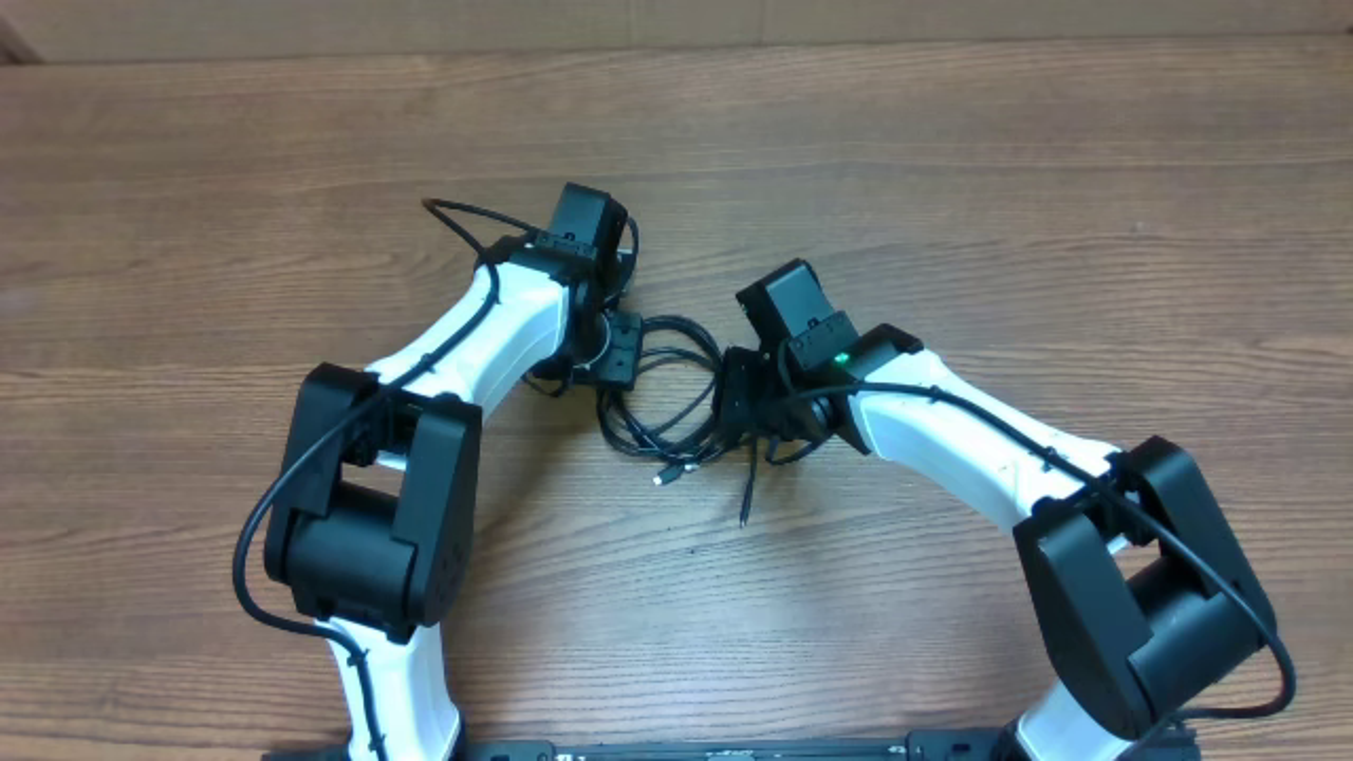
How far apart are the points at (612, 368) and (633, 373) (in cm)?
1.9
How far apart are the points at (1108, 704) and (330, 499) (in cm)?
40.4
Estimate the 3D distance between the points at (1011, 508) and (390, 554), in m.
0.32
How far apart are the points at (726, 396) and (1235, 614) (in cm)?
41.9
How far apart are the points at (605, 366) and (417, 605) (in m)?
0.38
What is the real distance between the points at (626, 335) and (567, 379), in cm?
6.6
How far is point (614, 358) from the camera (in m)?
0.85
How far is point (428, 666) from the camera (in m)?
0.61
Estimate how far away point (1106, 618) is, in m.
0.45
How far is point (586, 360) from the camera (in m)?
0.82
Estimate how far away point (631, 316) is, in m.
0.86
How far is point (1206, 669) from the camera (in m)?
0.46
